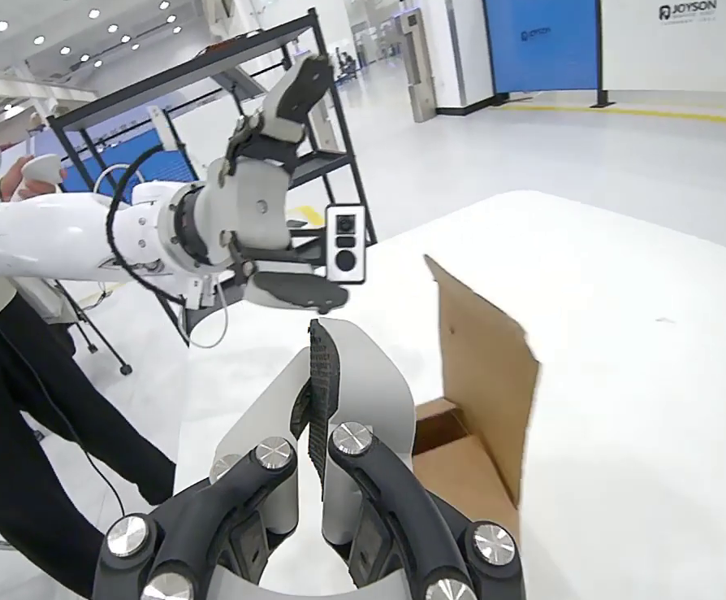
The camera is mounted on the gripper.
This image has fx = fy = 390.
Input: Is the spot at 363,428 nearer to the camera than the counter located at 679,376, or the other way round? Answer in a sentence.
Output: Measured from the camera, the closer of the counter located at 679,376 and the spot at 363,428 is the spot at 363,428.
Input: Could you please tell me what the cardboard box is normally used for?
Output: It is normally used for packing, storing or shipping things.
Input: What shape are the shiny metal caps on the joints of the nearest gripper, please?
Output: Round, like discs.
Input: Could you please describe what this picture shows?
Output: A robot gripper reaches over a white table with an open cardboard box on it, while a white robot arm with another gripper extends from the left in a bright indoor space.
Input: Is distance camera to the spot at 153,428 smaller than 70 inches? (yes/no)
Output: Yes
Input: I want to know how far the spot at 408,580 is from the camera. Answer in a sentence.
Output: The distance from the camera to the spot at 408,580 is 2.4 inches.
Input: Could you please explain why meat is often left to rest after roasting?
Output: Resting lets the juices settle back through the meat, so less is lost when it is cut.
